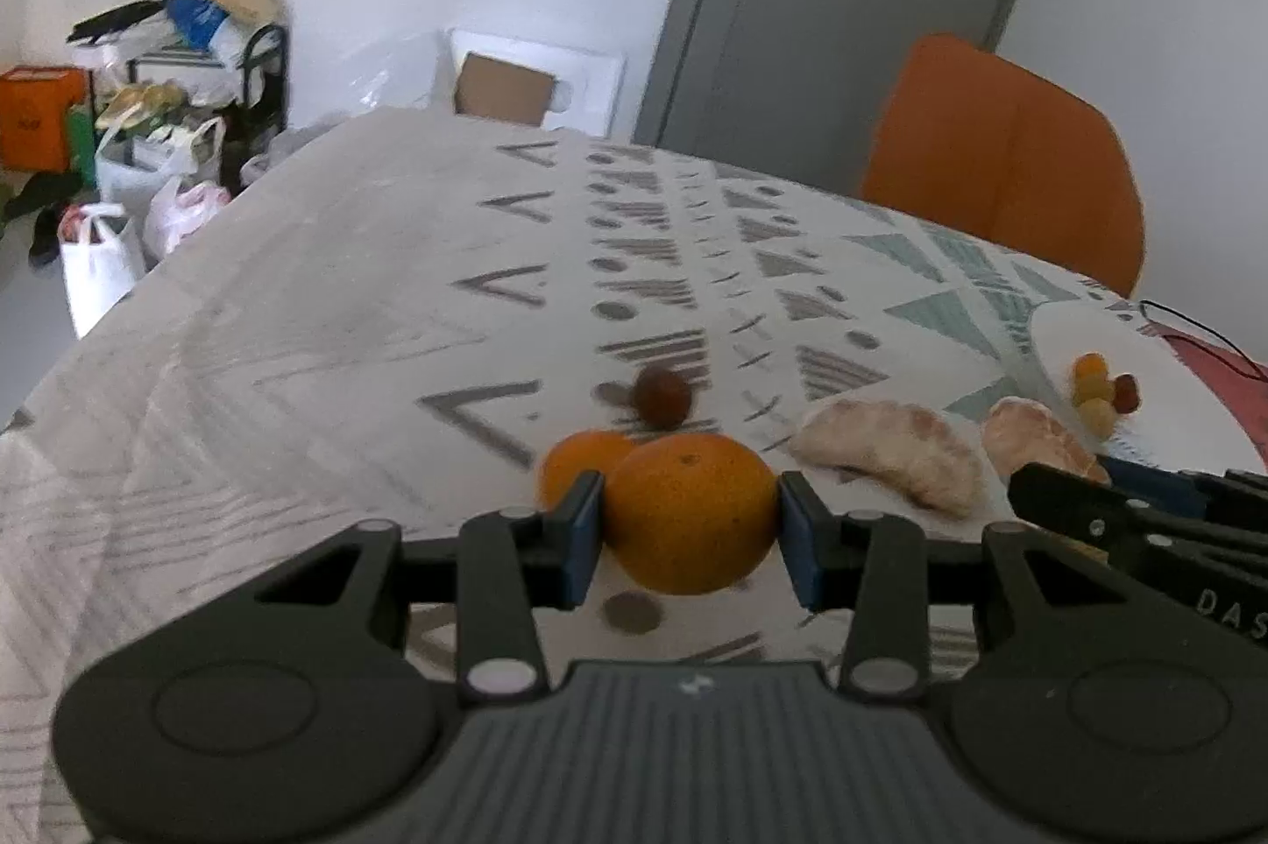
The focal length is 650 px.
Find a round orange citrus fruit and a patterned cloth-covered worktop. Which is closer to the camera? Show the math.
Round orange citrus fruit: at (689, 511), depth ~ 12.8 cm
Patterned cloth-covered worktop: at (350, 291), depth ~ 25.6 cm
Comparison: 12.8 < 25.6
Closer to the camera: round orange citrus fruit
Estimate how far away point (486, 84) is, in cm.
150.8
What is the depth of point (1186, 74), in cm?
92.6
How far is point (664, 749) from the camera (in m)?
0.049
